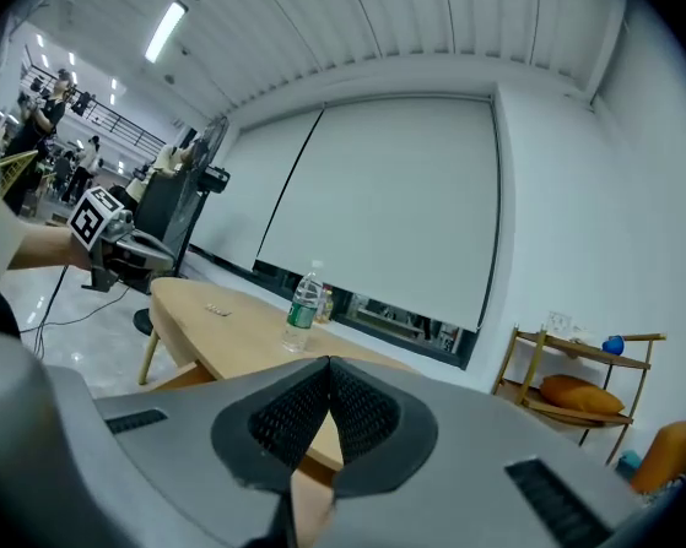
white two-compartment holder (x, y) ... Not in frame
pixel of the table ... [223, 327]
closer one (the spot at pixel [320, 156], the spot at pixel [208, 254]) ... The spot at pixel [320, 156]
